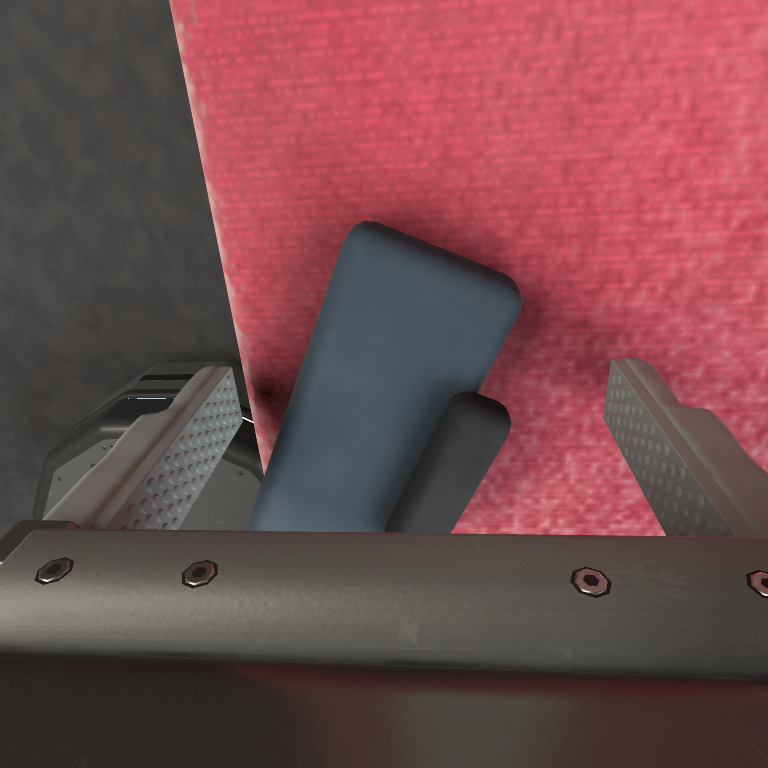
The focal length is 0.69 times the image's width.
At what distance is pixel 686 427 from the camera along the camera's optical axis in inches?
4.64

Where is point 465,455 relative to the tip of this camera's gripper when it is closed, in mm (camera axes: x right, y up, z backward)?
(12, -17, 17)

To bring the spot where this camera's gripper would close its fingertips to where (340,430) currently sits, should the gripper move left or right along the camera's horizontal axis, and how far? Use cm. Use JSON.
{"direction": "left", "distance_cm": 2.2}

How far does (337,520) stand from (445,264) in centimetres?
8.9

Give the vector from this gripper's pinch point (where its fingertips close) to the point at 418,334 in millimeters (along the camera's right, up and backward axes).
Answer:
(-1, 15, 21)

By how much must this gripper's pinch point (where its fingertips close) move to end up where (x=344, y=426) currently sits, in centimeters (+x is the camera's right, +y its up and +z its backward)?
(-2.1, -1.0, 0.6)

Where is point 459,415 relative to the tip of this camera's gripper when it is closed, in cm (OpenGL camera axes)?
(1.0, -0.6, 2.1)

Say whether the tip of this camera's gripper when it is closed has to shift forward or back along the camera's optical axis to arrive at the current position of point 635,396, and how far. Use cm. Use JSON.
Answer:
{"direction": "back", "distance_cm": 2.9}

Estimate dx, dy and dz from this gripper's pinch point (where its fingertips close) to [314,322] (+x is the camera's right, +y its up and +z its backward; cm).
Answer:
(-3.1, 2.1, -0.1)

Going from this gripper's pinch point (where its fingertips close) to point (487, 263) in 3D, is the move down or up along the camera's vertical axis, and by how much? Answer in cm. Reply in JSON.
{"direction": "up", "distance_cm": 3.6}

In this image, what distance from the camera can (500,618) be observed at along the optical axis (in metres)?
0.063

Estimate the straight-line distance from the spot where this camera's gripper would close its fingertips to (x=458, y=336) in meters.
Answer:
0.028

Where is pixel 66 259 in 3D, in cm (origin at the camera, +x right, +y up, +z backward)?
(-58.4, 22.9, -99.2)

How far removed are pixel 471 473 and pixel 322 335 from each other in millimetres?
56

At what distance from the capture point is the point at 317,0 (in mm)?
127

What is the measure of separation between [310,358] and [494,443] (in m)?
0.055

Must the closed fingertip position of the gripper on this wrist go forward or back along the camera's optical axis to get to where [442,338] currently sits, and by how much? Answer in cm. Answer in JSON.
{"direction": "back", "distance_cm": 2.1}

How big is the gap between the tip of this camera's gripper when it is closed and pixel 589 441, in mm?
61

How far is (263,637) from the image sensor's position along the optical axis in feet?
0.205

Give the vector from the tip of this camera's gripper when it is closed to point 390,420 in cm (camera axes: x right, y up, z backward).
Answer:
(-0.8, -0.8, 0.8)
